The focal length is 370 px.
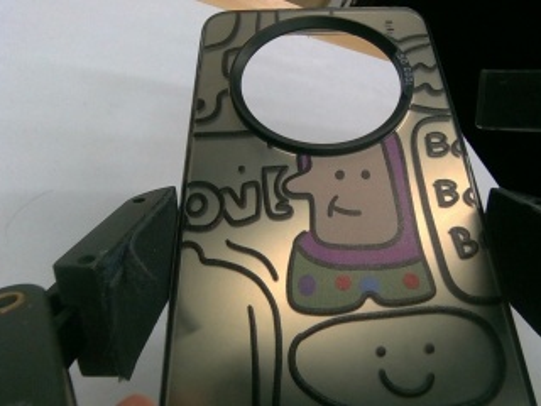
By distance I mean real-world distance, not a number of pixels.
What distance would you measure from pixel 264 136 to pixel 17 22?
19.1 centimetres

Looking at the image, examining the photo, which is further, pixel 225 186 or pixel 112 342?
pixel 225 186

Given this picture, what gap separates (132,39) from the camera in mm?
243

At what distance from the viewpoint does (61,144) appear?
0.178 meters

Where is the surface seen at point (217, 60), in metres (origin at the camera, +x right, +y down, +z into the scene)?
(-0.016, -0.043, 0.111)

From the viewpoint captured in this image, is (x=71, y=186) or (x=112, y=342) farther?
(x=71, y=186)

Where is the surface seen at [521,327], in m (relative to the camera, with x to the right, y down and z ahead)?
(0.198, 0.098, 0.276)

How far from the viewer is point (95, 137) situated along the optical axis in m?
0.189

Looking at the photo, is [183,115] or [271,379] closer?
[271,379]

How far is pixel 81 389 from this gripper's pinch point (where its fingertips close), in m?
0.104

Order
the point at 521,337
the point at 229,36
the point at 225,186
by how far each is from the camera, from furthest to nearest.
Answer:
the point at 521,337 → the point at 229,36 → the point at 225,186

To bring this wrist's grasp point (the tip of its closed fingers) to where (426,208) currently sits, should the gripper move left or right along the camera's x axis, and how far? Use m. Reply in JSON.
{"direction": "right", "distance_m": 0.022}

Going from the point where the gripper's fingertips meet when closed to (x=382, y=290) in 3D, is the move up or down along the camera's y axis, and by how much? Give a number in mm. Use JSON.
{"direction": "down", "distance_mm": 17}

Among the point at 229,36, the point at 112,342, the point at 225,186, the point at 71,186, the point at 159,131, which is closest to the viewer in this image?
the point at 112,342

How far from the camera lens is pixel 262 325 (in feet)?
0.258

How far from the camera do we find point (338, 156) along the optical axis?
0.311 ft

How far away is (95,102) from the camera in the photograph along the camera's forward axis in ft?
0.660

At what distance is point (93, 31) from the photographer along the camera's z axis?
0.230 metres

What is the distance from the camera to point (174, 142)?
0.695ft

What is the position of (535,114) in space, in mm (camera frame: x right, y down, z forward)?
(114, -38, 150)

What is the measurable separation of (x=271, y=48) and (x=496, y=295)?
29.9cm

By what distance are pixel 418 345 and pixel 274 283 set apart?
1.30 inches

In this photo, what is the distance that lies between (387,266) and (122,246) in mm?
56

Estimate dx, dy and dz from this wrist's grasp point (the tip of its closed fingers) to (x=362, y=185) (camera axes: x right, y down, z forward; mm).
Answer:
(7, -6, -20)

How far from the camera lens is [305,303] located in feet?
0.261
